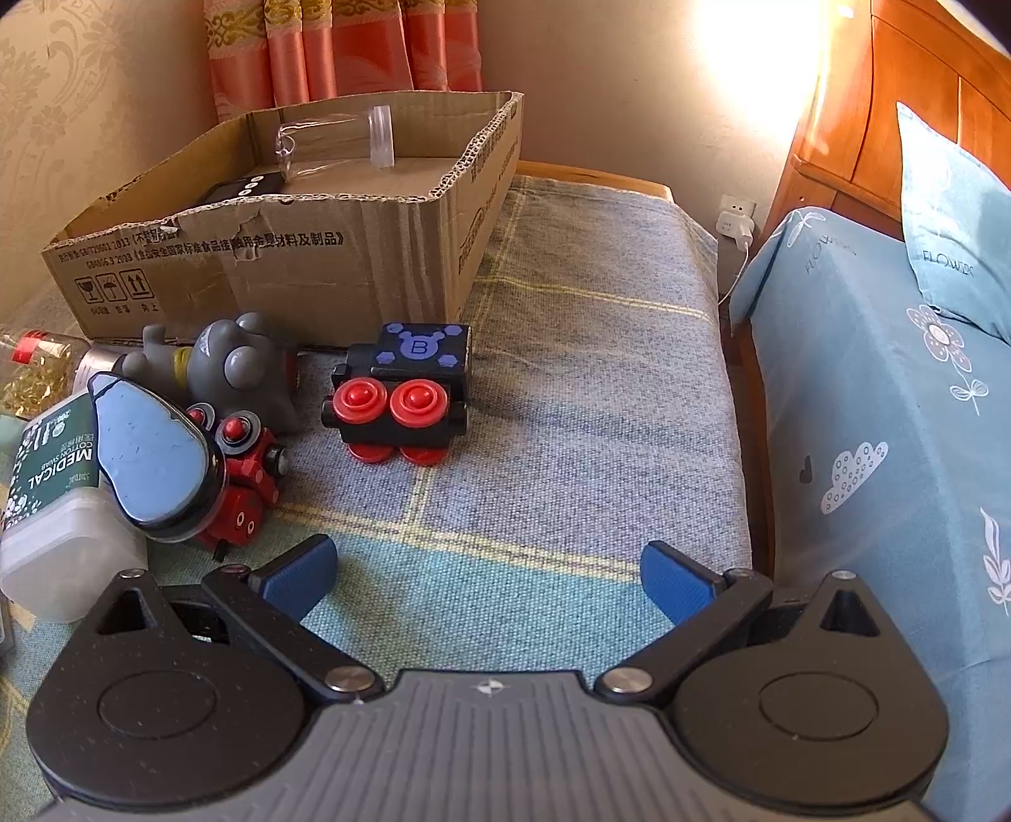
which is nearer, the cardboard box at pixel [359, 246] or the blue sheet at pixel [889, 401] The cardboard box
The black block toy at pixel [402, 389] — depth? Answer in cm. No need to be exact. Around 16 cm
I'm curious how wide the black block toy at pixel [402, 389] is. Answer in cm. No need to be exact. Around 5 cm
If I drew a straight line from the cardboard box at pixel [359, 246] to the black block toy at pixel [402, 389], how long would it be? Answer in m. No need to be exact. Around 0.06 m
